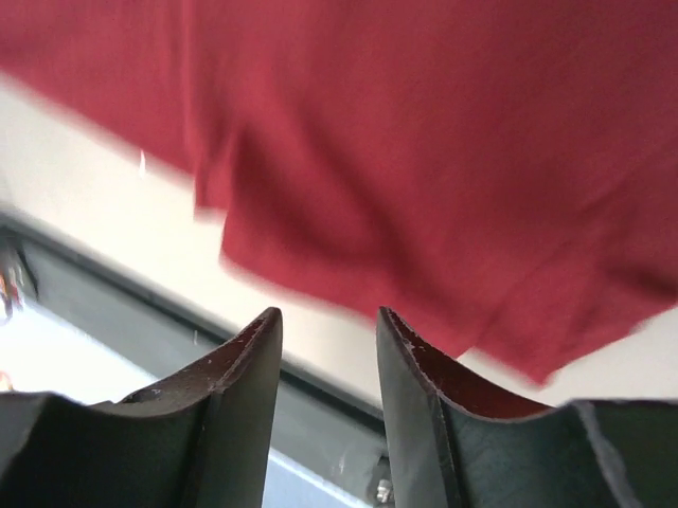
lens-to-pixel <127, 329> distance (millimeters) = 407
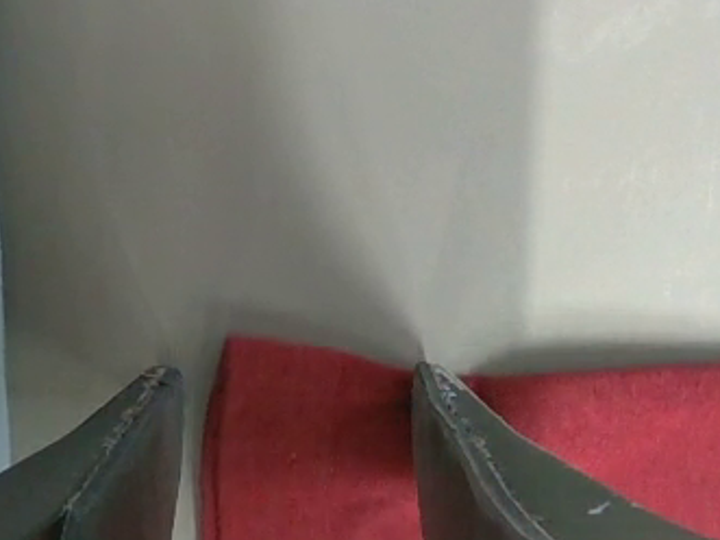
lens-to-pixel <151, 530> distance (millimeters) = 117
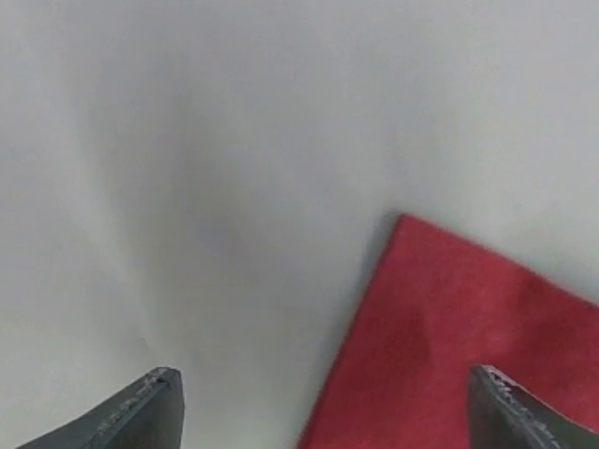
lens-to-pixel <28, 55> distance (millimeters) = 146
